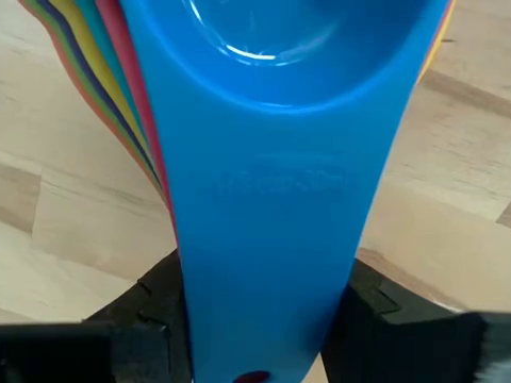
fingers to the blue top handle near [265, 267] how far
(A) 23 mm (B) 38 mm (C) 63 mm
B
